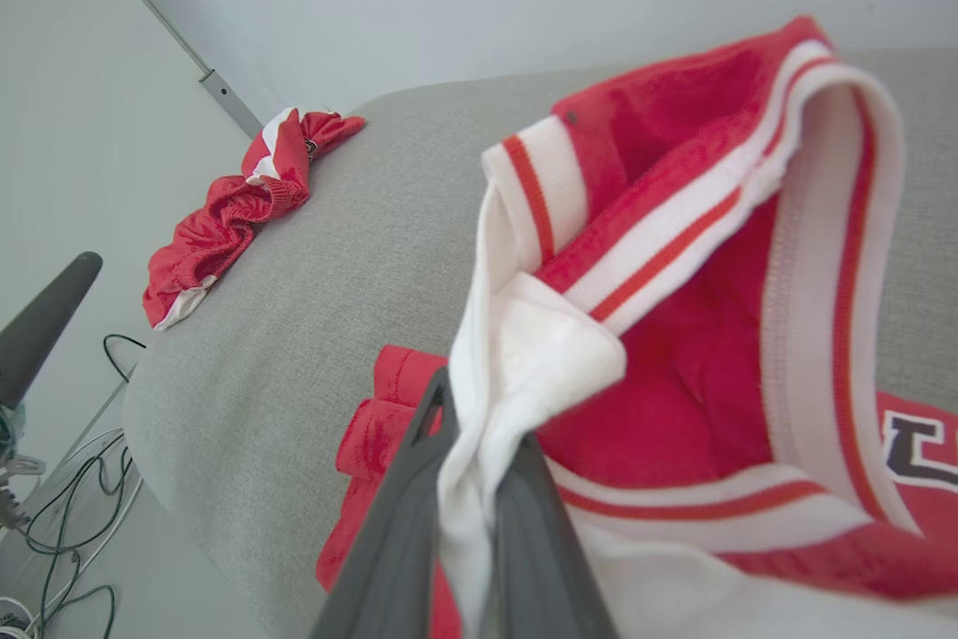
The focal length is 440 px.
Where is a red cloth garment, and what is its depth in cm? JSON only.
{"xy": [251, 199], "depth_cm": 42.7}
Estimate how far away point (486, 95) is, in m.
0.41
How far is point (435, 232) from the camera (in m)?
0.30
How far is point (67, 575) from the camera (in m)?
0.87
